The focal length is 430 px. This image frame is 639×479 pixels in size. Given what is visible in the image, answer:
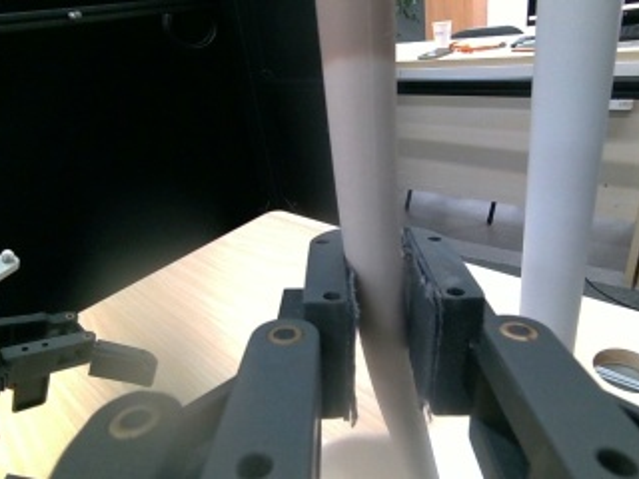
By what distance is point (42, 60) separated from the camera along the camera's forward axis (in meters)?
1.10

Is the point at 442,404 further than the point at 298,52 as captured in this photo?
No

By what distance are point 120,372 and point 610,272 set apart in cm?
157.6

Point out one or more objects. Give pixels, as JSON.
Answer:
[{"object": "wooden spoon", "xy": [368, 200]}]

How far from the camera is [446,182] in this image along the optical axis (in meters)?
1.60

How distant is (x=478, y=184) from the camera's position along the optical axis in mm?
1517

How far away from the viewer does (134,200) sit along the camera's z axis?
1.33 meters

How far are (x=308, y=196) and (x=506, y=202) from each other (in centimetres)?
69.2

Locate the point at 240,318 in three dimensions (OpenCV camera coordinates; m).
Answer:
(-0.088, 0.089, 0.490)

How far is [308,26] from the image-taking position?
4.089 ft

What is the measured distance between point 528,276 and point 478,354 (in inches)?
2.66

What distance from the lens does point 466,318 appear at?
0.243ft

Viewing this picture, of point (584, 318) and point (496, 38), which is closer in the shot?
point (584, 318)

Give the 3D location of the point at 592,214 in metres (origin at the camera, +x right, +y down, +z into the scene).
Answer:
(0.074, -0.007, 0.114)

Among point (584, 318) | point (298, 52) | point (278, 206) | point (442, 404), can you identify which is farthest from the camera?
point (278, 206)

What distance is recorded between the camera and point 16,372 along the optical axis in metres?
0.24

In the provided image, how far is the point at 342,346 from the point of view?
0.08 metres

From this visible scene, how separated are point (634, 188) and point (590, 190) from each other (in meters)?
1.38
